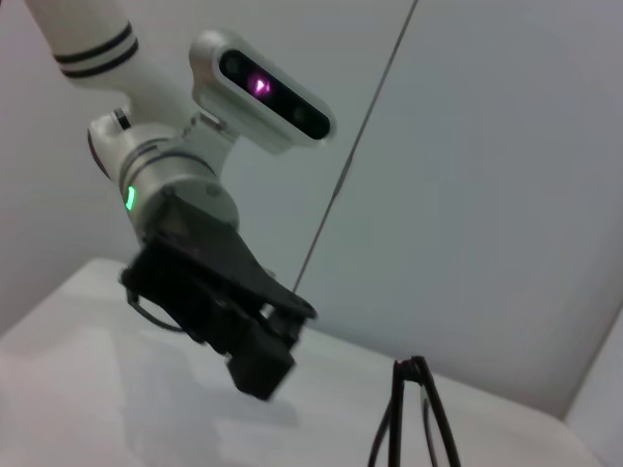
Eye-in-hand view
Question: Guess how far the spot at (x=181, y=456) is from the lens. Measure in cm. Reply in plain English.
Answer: It's 43 cm away.

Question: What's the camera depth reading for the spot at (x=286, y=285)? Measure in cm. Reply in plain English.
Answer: 73 cm, roughly.

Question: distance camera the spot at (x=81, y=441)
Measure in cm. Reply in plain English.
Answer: Somewhere near 40 cm.

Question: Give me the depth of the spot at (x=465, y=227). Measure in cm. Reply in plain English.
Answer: It's roughly 74 cm from the lens.

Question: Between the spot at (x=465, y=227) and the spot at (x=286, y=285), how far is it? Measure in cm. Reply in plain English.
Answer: About 22 cm, straight-line.

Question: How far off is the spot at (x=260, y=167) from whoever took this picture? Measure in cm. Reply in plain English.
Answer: It's 69 cm away.

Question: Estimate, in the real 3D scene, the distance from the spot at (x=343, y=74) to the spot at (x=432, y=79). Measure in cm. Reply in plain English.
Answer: Best guess: 10 cm.

